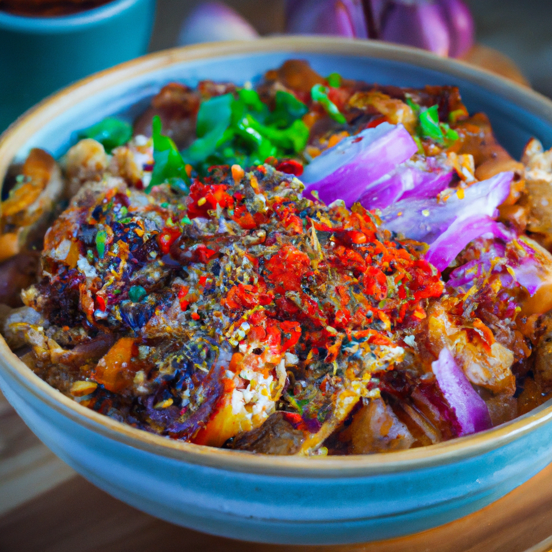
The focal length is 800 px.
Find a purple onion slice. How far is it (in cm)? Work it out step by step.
Location: (357, 163)
Endpoints: (303, 193), (409, 135)
Size in the image = √((409 − 303)² + (193 − 135)²) = 121 px
Physical size ≈ 3.3 cm
Distance = focal length × physical size ÷ size in the image = 800 × 3.3 ÷ 121 = 21.8 cm
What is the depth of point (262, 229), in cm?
19.8
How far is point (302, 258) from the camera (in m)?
0.190
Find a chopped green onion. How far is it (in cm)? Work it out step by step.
Location: (165, 158)
Endpoints: (157, 115), (168, 178)
Size in the image = √((168 − 157)² + (178 − 115)²) = 64 px
Physical size ≈ 1.9 cm
Distance = focal length × physical size ÷ size in the image = 800 × 1.9 ÷ 64 = 23.8 cm
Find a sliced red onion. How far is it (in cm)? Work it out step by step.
Location: (447, 210)
Endpoints: (385, 227), (509, 188)
Size in the image = √((509 − 385)² + (227 − 188)²) = 130 px
Physical size ≈ 3.5 cm
Distance = focal length × physical size ÷ size in the image = 800 × 3.5 ÷ 130 = 21.5 cm
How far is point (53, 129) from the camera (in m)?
0.241
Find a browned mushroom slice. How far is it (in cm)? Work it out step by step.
Location: (273, 436)
Endpoints: (227, 445), (303, 431)
Size in the image = √((303 − 227)² + (445 − 431)²) = 77 px
Physical size ≈ 1.8 cm
Distance = focal length × physical size ÷ size in the image = 800 × 1.8 ÷ 77 = 18.7 cm
